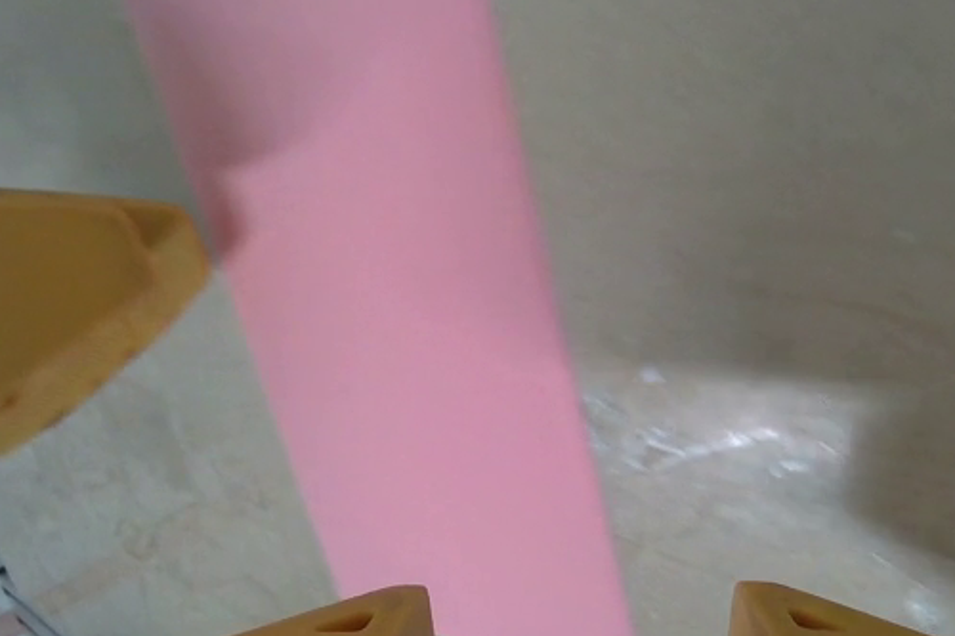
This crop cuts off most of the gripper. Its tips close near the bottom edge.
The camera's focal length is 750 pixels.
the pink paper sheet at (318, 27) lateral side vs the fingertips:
left
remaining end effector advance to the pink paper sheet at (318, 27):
3 inches
